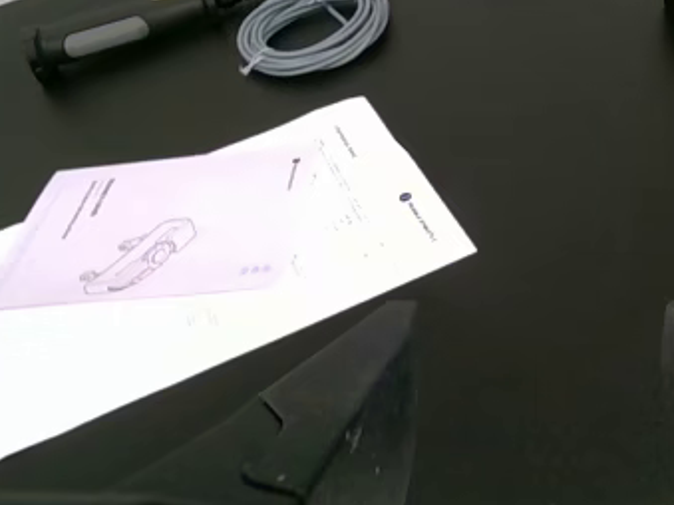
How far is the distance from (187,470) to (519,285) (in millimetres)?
386

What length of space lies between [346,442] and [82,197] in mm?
570

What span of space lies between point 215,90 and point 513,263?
1.137 feet

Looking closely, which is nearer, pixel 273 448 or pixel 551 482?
pixel 273 448

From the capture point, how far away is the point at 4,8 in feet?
3.114

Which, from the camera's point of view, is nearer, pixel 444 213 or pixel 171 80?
pixel 444 213

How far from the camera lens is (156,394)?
44.4 centimetres

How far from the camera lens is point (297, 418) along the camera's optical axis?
2.83 inches

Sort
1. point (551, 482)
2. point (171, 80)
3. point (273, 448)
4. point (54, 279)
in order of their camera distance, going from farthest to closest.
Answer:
point (171, 80)
point (54, 279)
point (551, 482)
point (273, 448)

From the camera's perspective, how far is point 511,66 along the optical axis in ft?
1.982

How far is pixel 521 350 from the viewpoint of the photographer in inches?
15.73

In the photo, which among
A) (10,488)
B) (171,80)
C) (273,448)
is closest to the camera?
(273,448)

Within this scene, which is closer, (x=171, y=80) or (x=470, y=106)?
(x=470, y=106)

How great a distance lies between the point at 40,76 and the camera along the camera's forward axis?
2.483 feet

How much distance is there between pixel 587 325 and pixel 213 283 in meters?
0.229

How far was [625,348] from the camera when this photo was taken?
38.3cm

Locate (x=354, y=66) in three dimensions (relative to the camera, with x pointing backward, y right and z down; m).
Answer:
(-0.662, 0.016, -0.159)

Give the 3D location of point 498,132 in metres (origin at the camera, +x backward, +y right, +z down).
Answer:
(-0.543, 0.115, -0.086)

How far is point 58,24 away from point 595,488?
25.13 inches

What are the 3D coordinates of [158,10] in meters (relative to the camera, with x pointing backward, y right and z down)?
(-0.760, -0.168, -0.230)

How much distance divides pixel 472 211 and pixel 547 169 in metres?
0.061

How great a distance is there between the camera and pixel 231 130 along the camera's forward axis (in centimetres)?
62.9

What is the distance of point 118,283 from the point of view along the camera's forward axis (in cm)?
52.1
